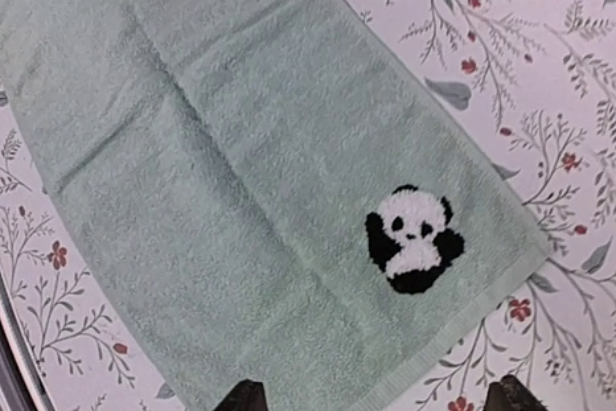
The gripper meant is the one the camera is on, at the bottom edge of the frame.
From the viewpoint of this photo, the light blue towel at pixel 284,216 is 274 millimetres away.
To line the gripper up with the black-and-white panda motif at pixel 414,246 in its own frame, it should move 26 millimetres to the right and 71 millimetres down.
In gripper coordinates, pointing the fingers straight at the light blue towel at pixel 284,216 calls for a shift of 54 millimetres to the left and 55 millimetres down.
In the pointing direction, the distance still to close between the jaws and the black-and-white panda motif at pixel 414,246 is 164 millimetres.
